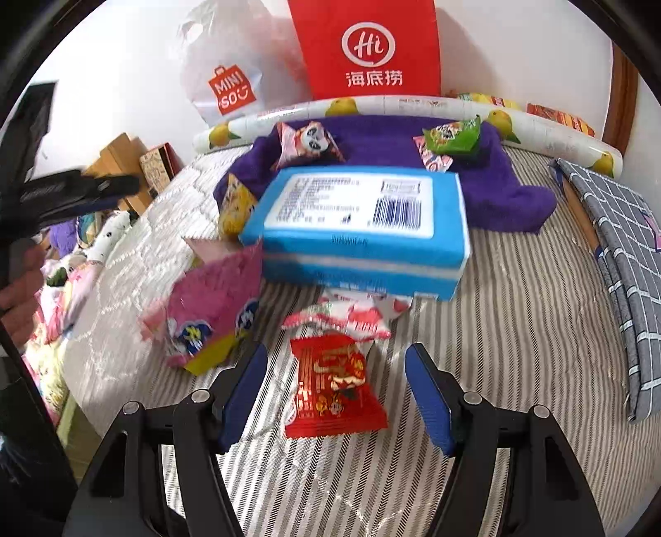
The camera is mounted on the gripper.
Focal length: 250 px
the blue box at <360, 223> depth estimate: 154 mm
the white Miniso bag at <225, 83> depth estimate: 334 mm
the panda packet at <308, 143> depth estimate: 278 mm
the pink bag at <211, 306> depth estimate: 145 mm
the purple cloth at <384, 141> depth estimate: 328 mm
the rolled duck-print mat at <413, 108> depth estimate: 303 mm
